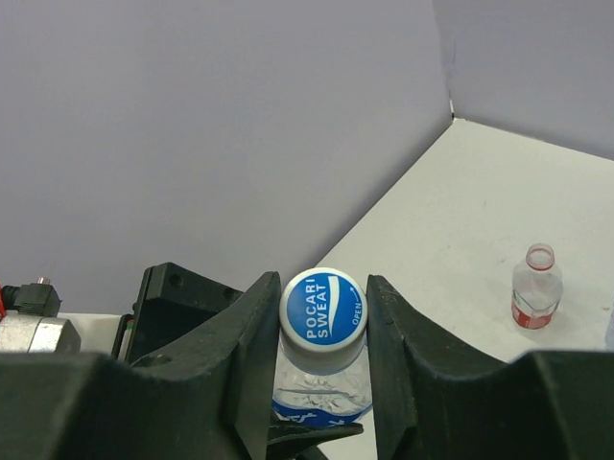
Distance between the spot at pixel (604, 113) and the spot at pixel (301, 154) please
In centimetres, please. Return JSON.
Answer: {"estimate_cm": 52.1}
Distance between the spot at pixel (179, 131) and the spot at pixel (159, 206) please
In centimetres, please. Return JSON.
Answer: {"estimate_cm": 10.7}
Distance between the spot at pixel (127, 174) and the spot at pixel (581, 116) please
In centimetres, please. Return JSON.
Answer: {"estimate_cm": 75.0}
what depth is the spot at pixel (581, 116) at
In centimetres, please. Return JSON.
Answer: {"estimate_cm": 70.9}
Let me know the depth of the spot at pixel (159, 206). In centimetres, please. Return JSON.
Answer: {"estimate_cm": 58.6}
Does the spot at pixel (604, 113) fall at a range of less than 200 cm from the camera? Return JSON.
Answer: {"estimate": true}
